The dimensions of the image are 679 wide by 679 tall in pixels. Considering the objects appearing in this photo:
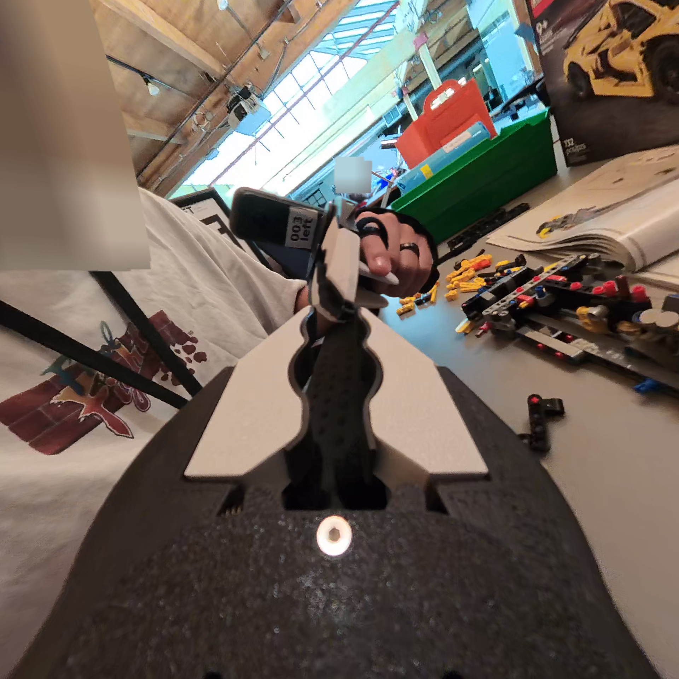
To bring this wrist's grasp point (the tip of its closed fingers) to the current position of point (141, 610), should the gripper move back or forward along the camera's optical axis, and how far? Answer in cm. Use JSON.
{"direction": "back", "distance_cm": 11.1}

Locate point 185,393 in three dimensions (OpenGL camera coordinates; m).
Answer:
(-0.154, -0.054, -0.285)

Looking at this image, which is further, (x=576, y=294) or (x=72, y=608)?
(x=576, y=294)

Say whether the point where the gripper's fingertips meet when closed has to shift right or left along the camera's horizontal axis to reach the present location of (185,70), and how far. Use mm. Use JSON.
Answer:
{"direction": "left", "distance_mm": 2024}

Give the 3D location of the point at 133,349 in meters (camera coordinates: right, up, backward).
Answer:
(-0.193, -0.010, -0.268)

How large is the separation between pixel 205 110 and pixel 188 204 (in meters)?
4.913

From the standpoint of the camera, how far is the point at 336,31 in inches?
189.75

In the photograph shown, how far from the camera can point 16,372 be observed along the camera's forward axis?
0.656 feet

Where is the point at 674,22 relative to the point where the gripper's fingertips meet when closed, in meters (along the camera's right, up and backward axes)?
(0.338, 0.304, -0.134)

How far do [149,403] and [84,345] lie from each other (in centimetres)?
7.0

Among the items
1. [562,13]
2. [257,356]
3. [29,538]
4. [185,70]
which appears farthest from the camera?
[185,70]

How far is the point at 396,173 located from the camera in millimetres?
3569

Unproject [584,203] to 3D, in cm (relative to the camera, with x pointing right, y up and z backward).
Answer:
(30.2, 16.8, -35.1)

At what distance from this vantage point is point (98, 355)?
0.232m

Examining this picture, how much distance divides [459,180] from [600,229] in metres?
0.346

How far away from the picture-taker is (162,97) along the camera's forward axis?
3867 mm

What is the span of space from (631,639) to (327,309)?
158 millimetres

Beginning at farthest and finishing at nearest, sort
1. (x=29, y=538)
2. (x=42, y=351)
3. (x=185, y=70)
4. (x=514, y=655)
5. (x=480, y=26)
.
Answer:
(x=480, y=26) > (x=185, y=70) > (x=42, y=351) > (x=29, y=538) > (x=514, y=655)

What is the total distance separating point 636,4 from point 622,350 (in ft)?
1.365

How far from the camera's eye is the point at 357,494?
0.188m

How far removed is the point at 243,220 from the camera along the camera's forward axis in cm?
25.7

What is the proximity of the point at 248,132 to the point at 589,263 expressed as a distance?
18.021ft

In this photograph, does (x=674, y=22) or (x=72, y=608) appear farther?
(x=674, y=22)

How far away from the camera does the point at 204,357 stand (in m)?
0.325

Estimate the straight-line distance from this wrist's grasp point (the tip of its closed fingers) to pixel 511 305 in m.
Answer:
0.165

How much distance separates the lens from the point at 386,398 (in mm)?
83

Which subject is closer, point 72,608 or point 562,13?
point 72,608
